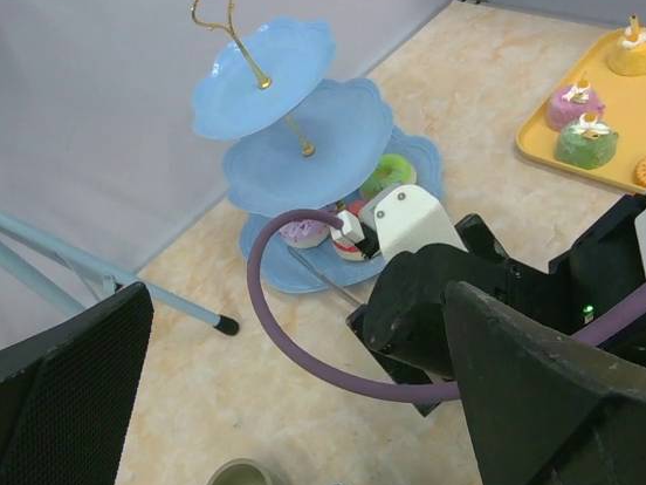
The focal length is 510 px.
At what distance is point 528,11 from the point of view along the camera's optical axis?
2.519 ft

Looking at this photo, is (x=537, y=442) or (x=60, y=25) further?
(x=60, y=25)

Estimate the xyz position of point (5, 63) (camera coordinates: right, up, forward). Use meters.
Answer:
(-0.354, 0.199, 0.535)

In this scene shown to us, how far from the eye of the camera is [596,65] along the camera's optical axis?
0.607 meters

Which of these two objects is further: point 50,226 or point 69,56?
point 50,226

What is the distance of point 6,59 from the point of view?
0.534 meters

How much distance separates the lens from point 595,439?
0.077 metres

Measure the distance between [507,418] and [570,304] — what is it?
174mm

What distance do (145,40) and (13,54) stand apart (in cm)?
15.0

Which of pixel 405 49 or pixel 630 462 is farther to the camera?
pixel 405 49

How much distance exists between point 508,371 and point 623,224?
0.147 meters

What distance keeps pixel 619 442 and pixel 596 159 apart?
510mm

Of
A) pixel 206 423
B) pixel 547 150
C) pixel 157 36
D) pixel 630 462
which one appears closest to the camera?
pixel 630 462

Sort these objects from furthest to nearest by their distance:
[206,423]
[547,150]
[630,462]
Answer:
1. [547,150]
2. [206,423]
3. [630,462]

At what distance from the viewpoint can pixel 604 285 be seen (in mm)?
220

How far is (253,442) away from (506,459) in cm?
42.5

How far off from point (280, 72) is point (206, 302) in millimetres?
299

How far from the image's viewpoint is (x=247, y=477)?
44.1 cm

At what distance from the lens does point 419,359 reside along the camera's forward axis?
254 mm

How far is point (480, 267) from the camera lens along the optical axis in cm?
25.3

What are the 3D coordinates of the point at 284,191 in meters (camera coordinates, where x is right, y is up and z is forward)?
(-0.041, 0.053, 0.525)

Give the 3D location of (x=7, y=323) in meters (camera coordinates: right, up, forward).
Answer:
(-0.437, -0.113, 0.676)

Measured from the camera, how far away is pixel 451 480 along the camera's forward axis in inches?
16.08
